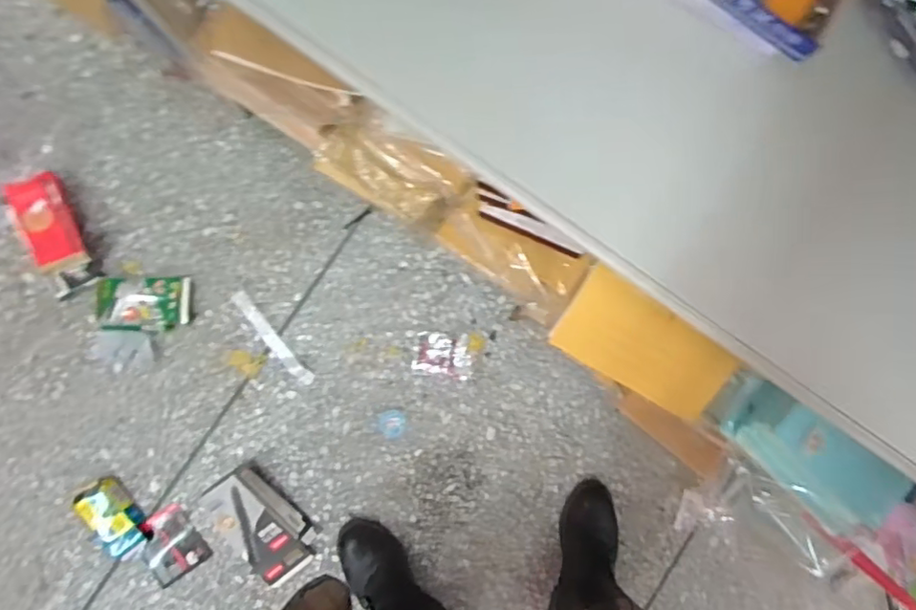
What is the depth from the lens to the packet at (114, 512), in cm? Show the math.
Opposite edges: (89, 485), (135, 549)
Physical span across the line of sight ~ 12.5 cm
Span in the image = sqrt((135 - 89)**2 + (549 - 485)**2) = 79 px
Focal length ~ 600 px
Depth = focal length * physical span / span in the image = 600 * 12.5 / 79 = 94.9 cm
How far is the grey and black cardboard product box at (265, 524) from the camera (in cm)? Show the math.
Opposite edges: (224, 477), (303, 569)
Physical span across the line of sight ~ 19.5 cm
Span in the image = sqrt((303 - 224)**2 + (569 - 477)**2) = 121 px
Depth = focal length * physical span / span in the image = 600 * 19.5 / 121 = 96.7 cm
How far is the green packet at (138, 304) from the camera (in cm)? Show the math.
Opposite edges: (95, 304), (192, 304)
Physical span across the line of sight ~ 15.3 cm
Span in the image = 192 - 95 = 97 px
Depth = focal length * physical span / span in the image = 600 * 15.3 / 97 = 94.6 cm
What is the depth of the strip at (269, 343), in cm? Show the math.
Opposite edges: (233, 294), (309, 385)
Physical span across the line of sight ~ 19.5 cm
Span in the image = sqrt((309 - 233)**2 + (385 - 294)**2) = 119 px
Depth = focal length * physical span / span in the image = 600 * 19.5 / 119 = 98.3 cm
